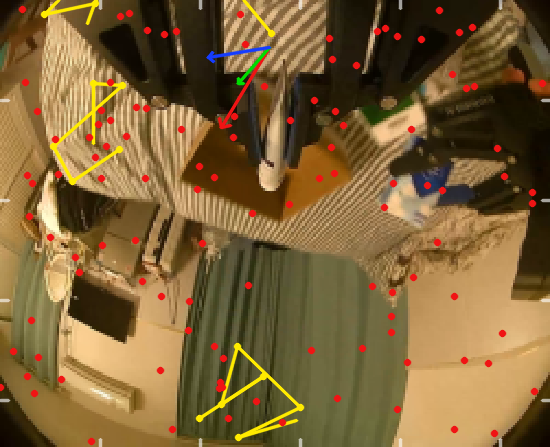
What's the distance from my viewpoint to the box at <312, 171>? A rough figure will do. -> ~40 cm
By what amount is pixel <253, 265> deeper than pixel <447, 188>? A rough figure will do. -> ~216 cm
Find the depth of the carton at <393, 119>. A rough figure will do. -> ~25 cm
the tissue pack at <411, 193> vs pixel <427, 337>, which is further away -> pixel <427, 337>
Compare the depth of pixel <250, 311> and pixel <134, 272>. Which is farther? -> pixel <250, 311>
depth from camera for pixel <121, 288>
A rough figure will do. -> ~158 cm
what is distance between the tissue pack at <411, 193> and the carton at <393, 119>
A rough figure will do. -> ~17 cm
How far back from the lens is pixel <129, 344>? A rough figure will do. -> ~140 cm
